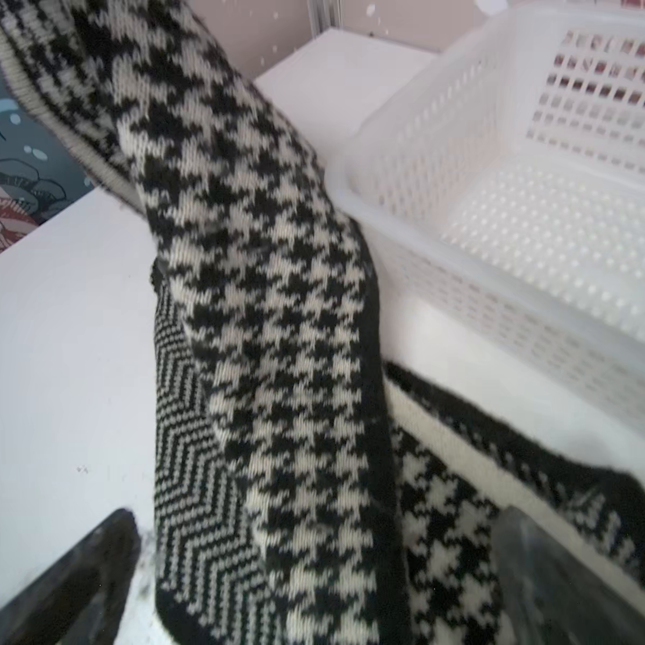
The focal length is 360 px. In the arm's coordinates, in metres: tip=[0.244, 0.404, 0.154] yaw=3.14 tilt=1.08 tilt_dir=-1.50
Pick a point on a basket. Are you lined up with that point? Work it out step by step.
Basket: at (584, 184)
Going straight down, the gripper lands at: (341, 555)
Offset right in the picture ≈ 0.227 m
Offset up in the picture ≈ 0.264 m
Picture right, in the arm's axes = (cos(yaw), sin(yaw)) = (cos(3.14), sin(3.14)) = (-1.000, 0.002)
Picture up, in the arm's axes = (-sin(yaw), cos(yaw)) = (-0.002, -1.000)
Move = offset right * picture right + offset up * picture up = 0.227 * (-1.000, 0.002) + 0.264 * (-0.002, -1.000) = (-0.228, -0.264) m
Goal = tip + move = (0.244, 0.404) + (-0.228, -0.264) = (0.016, 0.140) m
Distance to move = sqrt((-0.228)^2 + (-0.264)^2) = 0.349 m
Lined up (within 0.02 m)? 0.349 >= 0.02, so no
